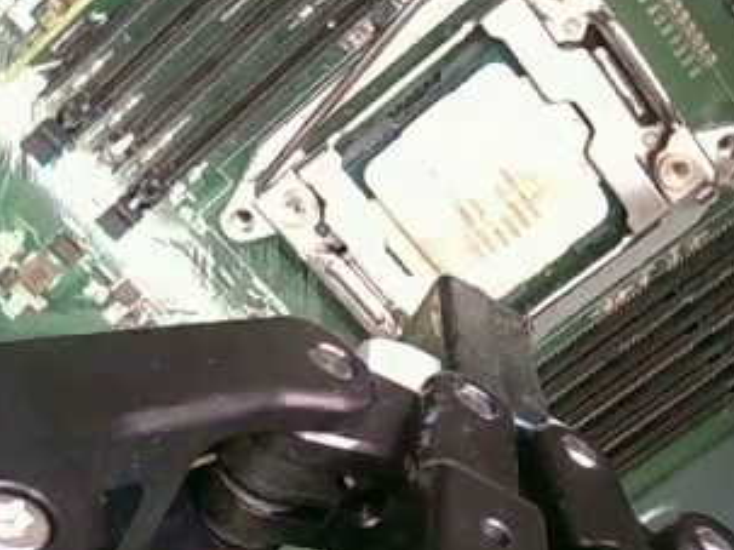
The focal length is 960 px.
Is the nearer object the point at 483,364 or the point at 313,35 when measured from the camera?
the point at 483,364

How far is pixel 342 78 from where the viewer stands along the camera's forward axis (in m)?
0.21

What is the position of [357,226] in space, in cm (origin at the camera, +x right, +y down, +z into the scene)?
(-0.2, -1.0, 21.7)

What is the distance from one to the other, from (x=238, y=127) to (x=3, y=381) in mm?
136

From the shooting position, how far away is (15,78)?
0.21 metres

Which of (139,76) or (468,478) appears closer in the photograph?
(468,478)

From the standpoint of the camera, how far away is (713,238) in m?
0.23

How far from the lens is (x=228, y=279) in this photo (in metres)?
0.23

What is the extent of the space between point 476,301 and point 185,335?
0.07m

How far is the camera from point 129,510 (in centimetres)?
9.6

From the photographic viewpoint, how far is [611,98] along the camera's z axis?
20.8 cm

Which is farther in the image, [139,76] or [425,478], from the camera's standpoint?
[139,76]

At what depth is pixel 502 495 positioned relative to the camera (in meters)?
0.10

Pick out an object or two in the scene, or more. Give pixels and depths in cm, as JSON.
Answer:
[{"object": "cpu", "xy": [497, 197], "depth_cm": 21.4}]

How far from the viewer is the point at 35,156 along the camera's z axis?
0.20m

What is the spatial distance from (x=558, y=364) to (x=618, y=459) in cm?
3.2

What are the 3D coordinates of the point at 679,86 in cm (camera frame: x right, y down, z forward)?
(6.9, -4.1, 21.4)

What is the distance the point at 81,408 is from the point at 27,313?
0.507 feet
